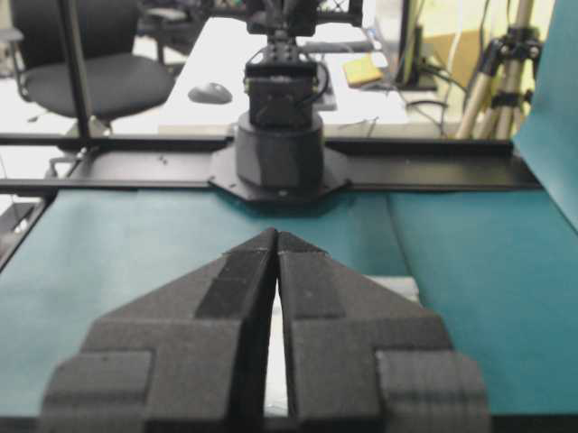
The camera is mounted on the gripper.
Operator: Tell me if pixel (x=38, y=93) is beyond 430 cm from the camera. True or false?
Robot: False.
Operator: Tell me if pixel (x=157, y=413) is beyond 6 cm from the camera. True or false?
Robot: True.
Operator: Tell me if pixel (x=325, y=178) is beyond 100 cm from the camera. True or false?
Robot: False.
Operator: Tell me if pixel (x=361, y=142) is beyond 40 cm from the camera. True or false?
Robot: True.
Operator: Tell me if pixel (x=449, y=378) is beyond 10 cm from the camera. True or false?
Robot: False.
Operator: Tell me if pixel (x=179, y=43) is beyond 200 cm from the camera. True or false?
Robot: True.
